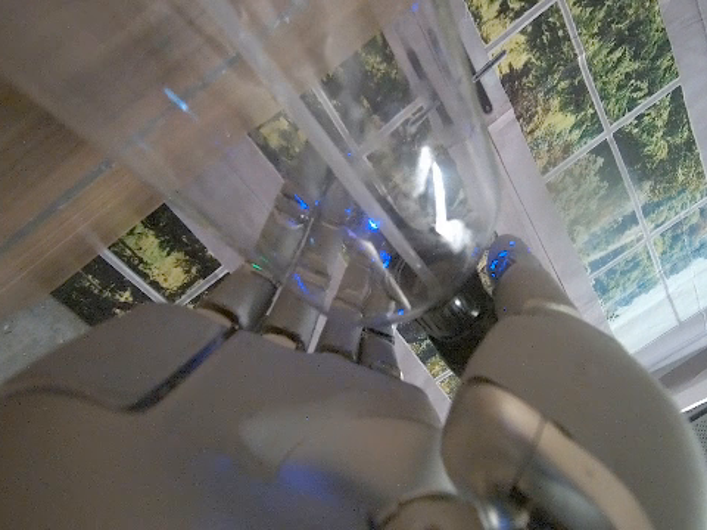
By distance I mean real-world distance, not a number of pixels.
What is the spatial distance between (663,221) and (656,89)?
7.89 inches

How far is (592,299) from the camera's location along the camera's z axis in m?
0.564

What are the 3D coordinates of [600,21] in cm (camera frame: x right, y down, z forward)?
(34.2, -31.1, 43.4)

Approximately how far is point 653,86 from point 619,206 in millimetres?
165

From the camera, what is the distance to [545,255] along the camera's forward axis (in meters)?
0.537

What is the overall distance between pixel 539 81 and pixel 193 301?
0.611 meters

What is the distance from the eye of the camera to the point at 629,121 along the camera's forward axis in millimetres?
472

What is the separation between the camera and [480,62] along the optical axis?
44.9 centimetres

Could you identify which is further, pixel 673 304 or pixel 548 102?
pixel 673 304

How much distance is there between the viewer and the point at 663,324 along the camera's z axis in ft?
1.897

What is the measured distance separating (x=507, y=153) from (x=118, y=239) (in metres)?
0.593

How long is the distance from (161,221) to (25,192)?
1.098 ft

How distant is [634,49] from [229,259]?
66.2 cm

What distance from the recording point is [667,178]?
496mm

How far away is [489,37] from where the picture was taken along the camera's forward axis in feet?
1.446

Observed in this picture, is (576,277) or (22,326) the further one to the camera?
(576,277)

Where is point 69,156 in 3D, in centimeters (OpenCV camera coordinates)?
(-15.3, -5.4, 19.8)

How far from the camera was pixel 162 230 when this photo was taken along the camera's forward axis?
525 mm

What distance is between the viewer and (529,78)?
1.495 ft

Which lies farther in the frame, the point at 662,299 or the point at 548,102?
the point at 662,299

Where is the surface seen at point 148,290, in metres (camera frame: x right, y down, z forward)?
(-0.319, 0.039, 0.554)
